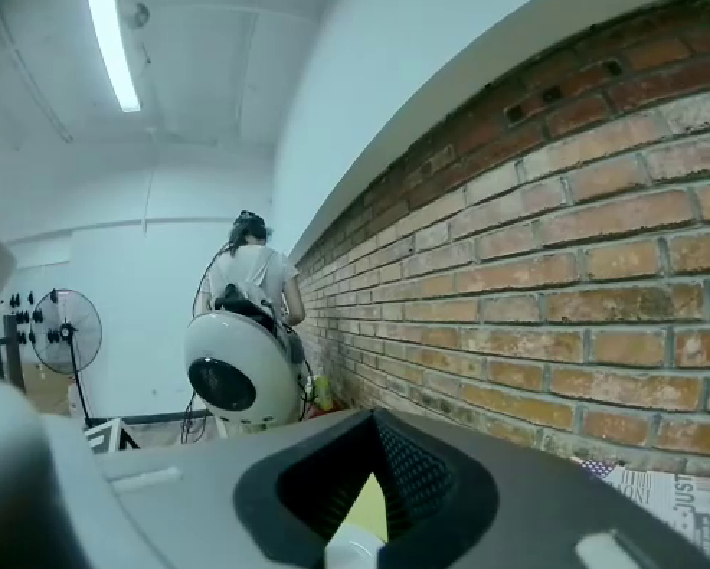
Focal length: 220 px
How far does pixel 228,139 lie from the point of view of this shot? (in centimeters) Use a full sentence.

Pixel 228,139 appears at a camera distance of 236.7 centimeters.

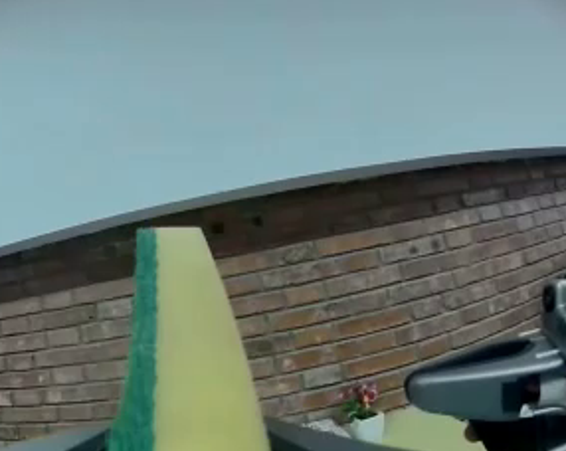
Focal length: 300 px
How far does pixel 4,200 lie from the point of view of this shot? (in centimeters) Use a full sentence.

Pixel 4,200 appears at a camera distance of 61.2 centimeters.

